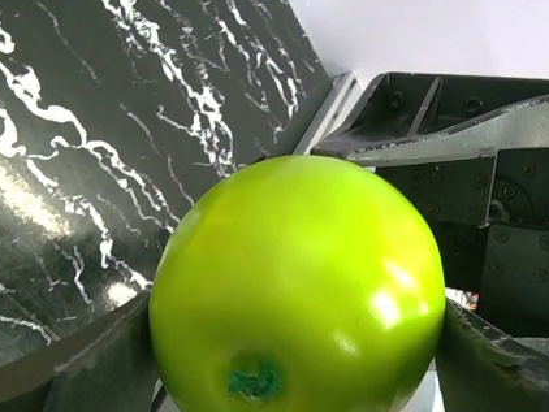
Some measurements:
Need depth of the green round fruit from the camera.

approximately 10.8 centimetres

